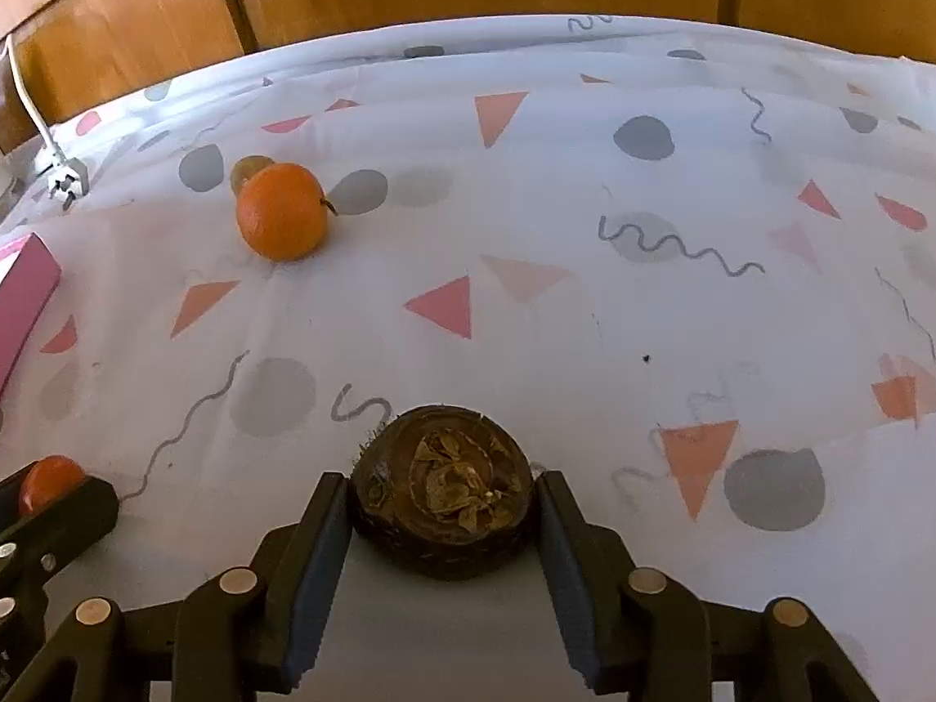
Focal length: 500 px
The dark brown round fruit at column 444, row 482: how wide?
4.2 cm
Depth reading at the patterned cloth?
15.4 cm
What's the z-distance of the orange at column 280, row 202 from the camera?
18.0 cm
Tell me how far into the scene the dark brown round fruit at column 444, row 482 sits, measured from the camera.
10.8 cm
